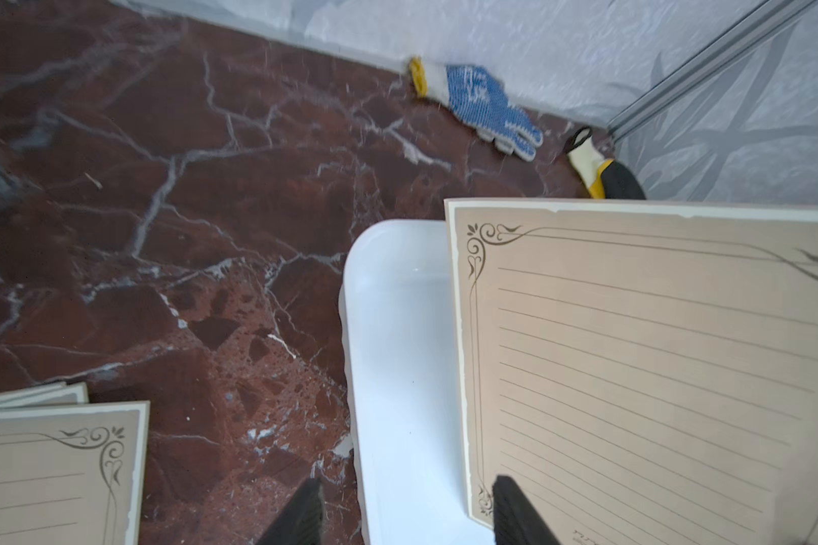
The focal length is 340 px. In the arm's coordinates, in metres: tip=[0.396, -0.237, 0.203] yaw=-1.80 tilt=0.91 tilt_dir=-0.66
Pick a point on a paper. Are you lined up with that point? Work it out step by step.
Paper: at (679, 395)
Going straight down, the gripper lands at: (290, 452)
Offset right in the image ~ 0.127 m
Offset up in the image ~ 0.029 m
Image right, in the arm's axes = (cos(yaw), sin(yaw)) = (cos(-1.80), sin(-1.80)) = (-0.227, -0.974)
Image up, in the arm's axes = (-sin(yaw), cos(yaw)) = (0.974, -0.227)
Move = offset right * image right + offset up * image up = 0.127 * (-0.227, -0.974) + 0.029 * (0.974, -0.227) = (-0.001, -0.130) m
New position = tip + move = (0.396, -0.237) + (-0.001, -0.130) = (0.395, -0.367) m
Distance to move = sqrt((-0.001)**2 + (-0.130)**2) = 0.130 m
Lined up (within 0.02 m)? 0.130 >= 0.02, so no
